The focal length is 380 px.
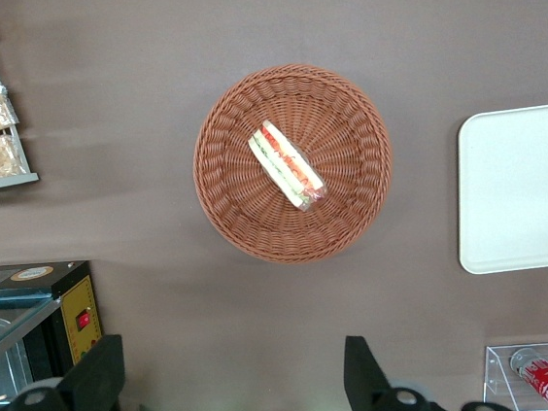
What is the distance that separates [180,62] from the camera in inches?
23.00

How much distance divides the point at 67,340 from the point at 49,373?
50mm

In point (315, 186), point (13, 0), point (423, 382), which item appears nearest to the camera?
point (315, 186)

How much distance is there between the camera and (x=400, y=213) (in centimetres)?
62.9

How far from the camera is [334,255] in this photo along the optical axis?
0.643 meters

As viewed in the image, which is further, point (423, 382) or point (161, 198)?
point (423, 382)

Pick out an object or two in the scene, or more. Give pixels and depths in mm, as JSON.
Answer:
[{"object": "tray", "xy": [515, 197], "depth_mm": 621}, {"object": "basket", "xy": [233, 206], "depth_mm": 613}, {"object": "sandwich", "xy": [287, 165], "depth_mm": 517}]

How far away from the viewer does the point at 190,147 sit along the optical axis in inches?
23.97

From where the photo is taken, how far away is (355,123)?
0.577m

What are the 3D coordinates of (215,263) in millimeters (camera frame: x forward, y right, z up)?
(647, -102, -101)

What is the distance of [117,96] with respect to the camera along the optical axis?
0.594 metres

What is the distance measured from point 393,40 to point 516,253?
40.5 centimetres

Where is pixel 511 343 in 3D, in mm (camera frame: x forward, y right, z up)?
(673, 427, -248)

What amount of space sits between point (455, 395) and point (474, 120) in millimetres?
498

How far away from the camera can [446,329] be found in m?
0.669

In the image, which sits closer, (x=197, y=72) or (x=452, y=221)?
(x=197, y=72)

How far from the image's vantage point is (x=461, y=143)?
0.603 metres

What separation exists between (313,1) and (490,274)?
53.0cm
